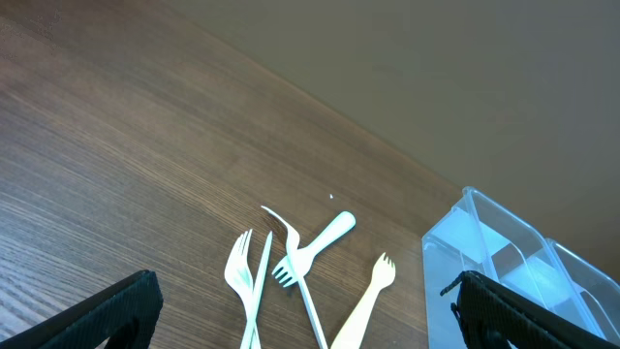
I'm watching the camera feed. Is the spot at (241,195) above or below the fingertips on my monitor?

above

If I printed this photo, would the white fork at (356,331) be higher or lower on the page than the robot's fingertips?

lower

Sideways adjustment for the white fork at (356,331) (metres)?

right by 0.042 m

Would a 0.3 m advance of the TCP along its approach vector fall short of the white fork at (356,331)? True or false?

false

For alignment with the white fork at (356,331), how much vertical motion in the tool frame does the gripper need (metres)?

down by 0.185 m

